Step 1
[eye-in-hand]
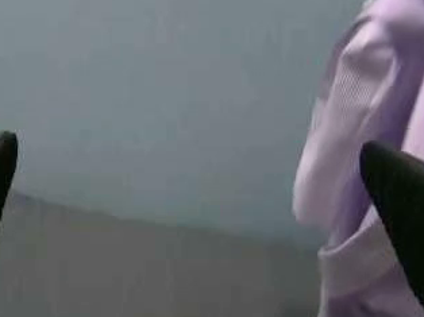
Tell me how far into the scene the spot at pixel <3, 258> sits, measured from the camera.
55.9 cm
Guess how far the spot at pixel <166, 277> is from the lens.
57.8 cm
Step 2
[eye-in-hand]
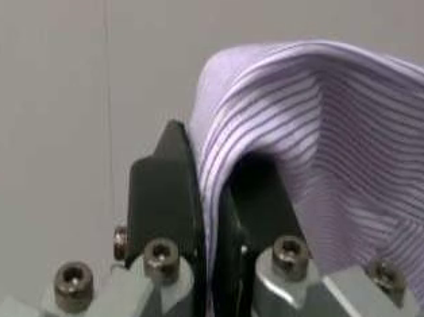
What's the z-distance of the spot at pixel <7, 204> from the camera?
46.0 cm
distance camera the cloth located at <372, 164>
14.5 cm
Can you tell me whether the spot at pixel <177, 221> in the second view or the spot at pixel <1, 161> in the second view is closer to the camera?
The spot at pixel <177, 221> in the second view
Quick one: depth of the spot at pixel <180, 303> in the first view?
53.6 cm
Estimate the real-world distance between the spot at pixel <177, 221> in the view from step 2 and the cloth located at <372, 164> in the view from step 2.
7.2 cm
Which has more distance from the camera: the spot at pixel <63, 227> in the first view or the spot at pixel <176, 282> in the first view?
The spot at pixel <63, 227> in the first view
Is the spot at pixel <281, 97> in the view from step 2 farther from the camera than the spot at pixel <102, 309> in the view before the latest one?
Nope
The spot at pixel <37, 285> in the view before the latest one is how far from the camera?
52.6 cm
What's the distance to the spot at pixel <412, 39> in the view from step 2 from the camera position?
55.1 cm
